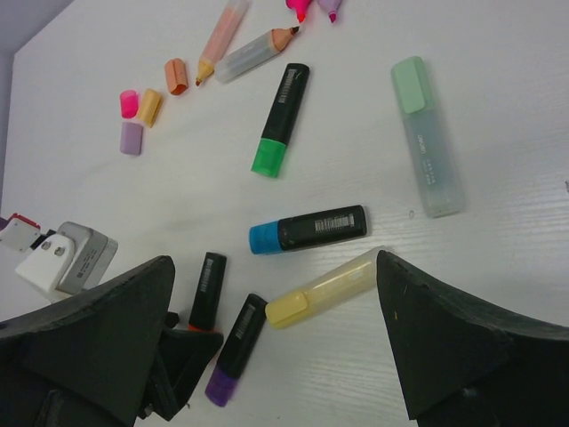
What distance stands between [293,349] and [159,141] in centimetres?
29.5

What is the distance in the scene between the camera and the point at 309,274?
0.966 ft

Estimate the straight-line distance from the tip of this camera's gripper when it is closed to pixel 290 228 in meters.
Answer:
0.143

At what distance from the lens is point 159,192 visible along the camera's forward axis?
42.1 centimetres

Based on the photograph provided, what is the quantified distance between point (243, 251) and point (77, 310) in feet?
0.830

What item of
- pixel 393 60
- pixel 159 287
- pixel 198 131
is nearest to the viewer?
pixel 159 287

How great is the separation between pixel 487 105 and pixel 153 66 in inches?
15.88

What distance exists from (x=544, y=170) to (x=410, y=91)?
0.099m

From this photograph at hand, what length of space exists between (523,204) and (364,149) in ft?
0.378

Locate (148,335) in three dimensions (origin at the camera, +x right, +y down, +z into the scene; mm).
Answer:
(-47, 41, 120)

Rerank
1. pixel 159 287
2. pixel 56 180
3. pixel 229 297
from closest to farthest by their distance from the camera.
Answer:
pixel 159 287
pixel 229 297
pixel 56 180

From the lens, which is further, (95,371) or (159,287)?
(159,287)

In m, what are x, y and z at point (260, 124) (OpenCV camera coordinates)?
(-0.025, -0.089, 0.344)

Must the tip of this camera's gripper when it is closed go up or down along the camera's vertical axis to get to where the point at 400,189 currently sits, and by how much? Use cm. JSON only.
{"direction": "up", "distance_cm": 3.8}

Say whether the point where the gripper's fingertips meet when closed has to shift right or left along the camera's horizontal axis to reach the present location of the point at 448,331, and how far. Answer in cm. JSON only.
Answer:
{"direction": "right", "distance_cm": 4.4}

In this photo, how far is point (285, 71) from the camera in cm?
31.9

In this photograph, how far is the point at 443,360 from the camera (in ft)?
0.282

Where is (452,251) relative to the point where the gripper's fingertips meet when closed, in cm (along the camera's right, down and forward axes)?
(11.8, 0.5, 8.6)

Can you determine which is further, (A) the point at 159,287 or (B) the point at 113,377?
(A) the point at 159,287

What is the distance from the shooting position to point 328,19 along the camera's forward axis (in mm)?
313

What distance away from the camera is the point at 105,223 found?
1.584 ft

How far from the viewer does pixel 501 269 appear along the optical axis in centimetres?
21.8

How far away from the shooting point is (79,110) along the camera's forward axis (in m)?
0.566

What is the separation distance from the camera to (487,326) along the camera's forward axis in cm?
7.1

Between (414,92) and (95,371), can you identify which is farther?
(414,92)

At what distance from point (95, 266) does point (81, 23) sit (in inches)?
22.20

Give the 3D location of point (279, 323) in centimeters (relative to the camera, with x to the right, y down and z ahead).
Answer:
(-0.5, 8.9, 29.0)
